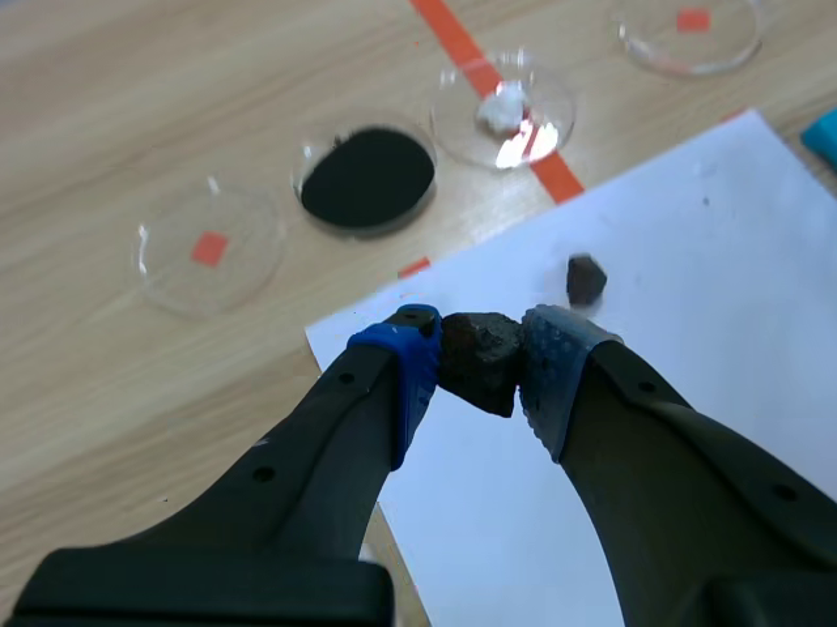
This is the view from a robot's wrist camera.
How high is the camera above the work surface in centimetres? 26.0
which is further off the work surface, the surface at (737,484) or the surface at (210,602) surface at (210,602)
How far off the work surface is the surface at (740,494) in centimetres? 17.9
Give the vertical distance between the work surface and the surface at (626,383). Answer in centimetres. 15.5
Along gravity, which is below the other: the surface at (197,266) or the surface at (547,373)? surface at (197,266)
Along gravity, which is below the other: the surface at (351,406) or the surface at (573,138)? surface at (573,138)
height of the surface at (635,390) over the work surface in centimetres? 15.6
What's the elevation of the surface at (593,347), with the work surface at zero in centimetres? 14.7
